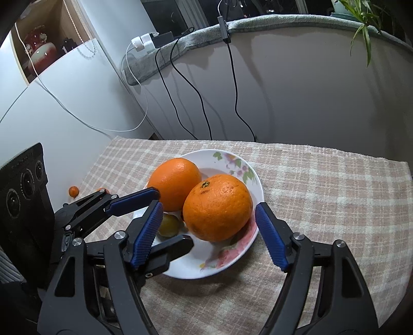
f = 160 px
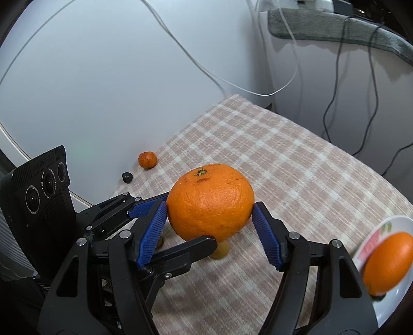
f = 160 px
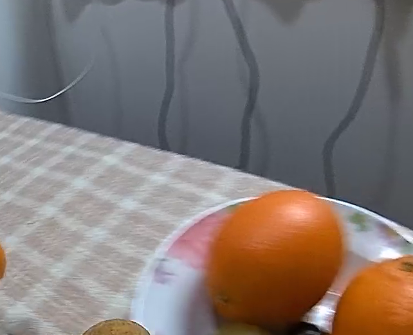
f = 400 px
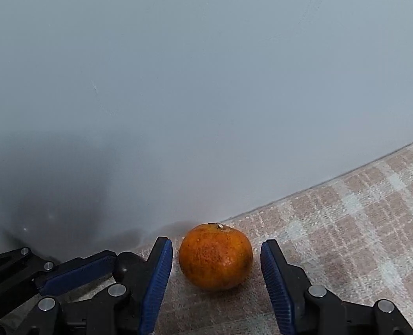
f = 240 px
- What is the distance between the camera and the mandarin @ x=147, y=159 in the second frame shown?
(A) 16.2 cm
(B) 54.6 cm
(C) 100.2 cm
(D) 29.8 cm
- D
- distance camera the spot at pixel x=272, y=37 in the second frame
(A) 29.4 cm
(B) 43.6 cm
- A
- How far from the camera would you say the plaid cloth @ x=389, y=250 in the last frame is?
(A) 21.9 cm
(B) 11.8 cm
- B
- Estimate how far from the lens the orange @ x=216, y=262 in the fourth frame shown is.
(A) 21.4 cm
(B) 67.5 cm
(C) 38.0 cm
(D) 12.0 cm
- D
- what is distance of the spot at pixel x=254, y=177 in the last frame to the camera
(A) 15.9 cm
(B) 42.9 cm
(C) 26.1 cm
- A
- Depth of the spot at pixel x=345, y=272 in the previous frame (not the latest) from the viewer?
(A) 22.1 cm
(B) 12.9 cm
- A
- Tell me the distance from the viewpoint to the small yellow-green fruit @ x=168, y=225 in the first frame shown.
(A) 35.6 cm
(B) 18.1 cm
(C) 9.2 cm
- B
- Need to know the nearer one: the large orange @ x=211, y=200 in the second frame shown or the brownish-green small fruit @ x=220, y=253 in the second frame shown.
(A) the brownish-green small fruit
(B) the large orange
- B
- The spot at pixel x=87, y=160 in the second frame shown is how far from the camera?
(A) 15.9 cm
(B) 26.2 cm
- B
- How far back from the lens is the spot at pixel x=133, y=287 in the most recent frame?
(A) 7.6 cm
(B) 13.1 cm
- A
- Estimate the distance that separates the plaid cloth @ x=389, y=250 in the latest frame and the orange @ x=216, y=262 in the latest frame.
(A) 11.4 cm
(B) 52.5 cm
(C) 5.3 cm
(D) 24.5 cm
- A
